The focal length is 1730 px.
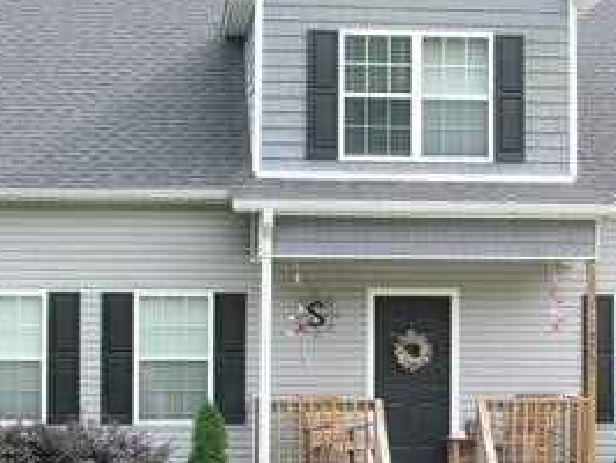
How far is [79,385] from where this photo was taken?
707 inches

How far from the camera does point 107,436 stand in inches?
675

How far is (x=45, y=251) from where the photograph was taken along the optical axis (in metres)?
18.0

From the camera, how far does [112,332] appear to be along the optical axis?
18.0 m

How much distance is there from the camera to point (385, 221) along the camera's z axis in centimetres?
1719

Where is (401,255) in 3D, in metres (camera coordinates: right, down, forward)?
(0.92, 0.24, 17.07)

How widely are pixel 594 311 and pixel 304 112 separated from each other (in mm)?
3604

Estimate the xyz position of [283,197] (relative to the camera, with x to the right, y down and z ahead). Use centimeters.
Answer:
(-24, -33, 1715)

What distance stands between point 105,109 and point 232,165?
67.5 inches

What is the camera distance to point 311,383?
59.9 ft

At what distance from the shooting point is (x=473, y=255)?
17.2 m

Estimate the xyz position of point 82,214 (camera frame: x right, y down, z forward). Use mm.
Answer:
(-2317, -176, 18076)

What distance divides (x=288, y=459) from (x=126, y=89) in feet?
15.2

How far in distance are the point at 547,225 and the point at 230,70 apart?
458cm

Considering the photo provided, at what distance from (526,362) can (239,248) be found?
330 centimetres

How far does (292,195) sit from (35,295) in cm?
290

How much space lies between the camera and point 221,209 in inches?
715

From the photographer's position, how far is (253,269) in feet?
59.5
